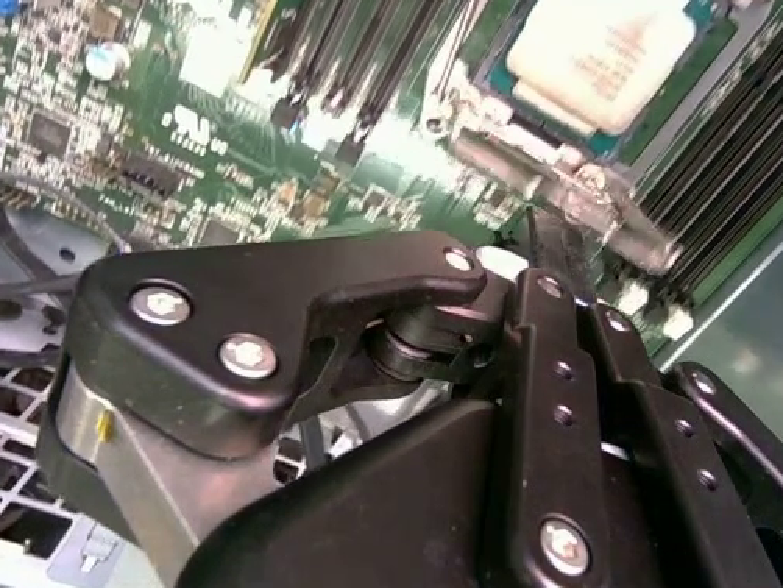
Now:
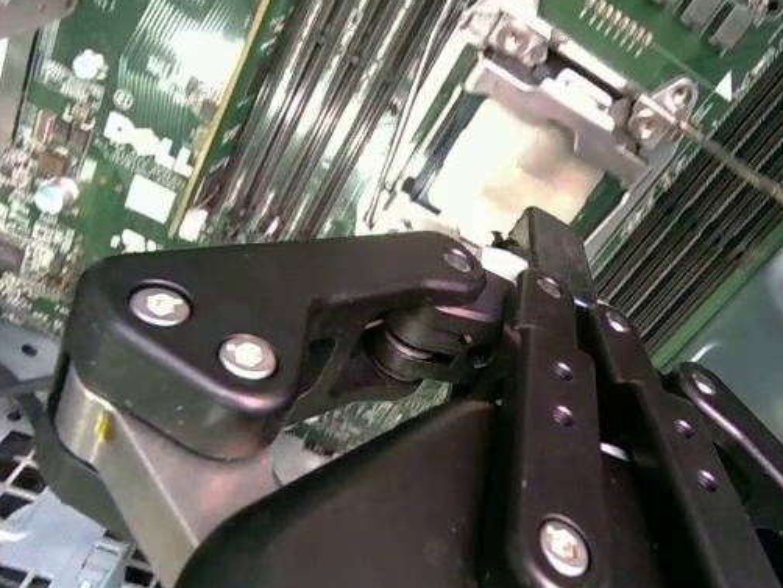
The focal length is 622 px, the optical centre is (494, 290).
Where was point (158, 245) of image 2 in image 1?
[211, 127]
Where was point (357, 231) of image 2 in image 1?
[423, 107]
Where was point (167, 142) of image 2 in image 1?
[228, 2]
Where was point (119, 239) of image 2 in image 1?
[171, 117]
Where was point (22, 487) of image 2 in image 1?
hidden
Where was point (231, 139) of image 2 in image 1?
out of view
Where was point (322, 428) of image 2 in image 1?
hidden
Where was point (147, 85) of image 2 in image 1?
out of view
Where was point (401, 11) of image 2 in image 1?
out of view
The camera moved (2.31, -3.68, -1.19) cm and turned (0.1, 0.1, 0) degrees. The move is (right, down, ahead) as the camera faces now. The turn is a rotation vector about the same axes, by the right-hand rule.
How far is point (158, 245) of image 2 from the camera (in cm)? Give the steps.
In image 1: (211, 127)
Lens distortion: small
With the camera's turn undone = (211, 127) rotated by (-0.1, -0.1, 0) degrees = (210, 128)
Shift in y = 128 - 245 = -117 px
Pixels from centre = 128 - 290 = -162 px
Depth = (focal length * move down - pixels from centre * move ahead) / shift = (622 * (-3.68) - (-162) * (-1.19)) / (-117) = (-2288.96 - 192.78) / (-117) = -2481.74 / (-117) = 21.2 cm
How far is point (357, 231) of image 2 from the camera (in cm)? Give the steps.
In image 1: (423, 107)
Lens distortion: small
With the camera's turn undone = (423, 107) rotated by (-0.1, -0.1, 0) degrees = (422, 108)
Shift in y = 108 - 231 = -123 px
Pixels from centre = 108 - 290 = -182 px
Depth = (focal length * move down - pixels from centre * move ahead) / shift = (622 * (-3.68) - (-182) * (-1.19)) / (-123) = (-2288.96 - 216.58) / (-123) = -2505.54 / (-123) = 20.4 cm
